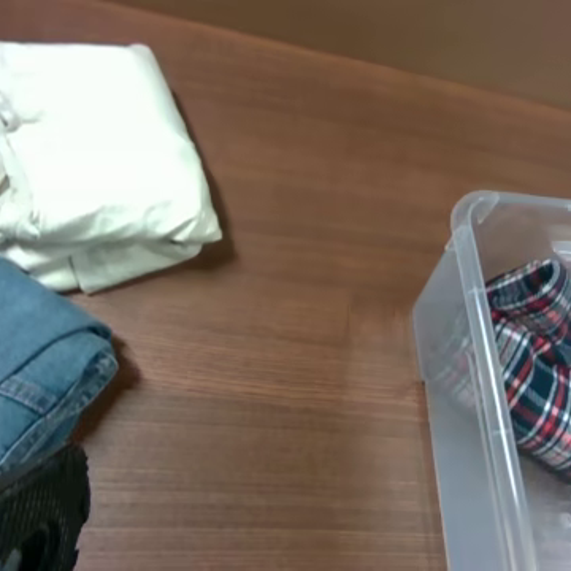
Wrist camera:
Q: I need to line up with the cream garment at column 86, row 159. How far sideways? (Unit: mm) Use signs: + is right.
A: -179
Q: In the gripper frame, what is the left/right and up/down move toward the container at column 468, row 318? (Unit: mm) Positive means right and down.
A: (+74, +75)
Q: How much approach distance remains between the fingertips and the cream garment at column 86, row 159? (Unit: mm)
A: 290
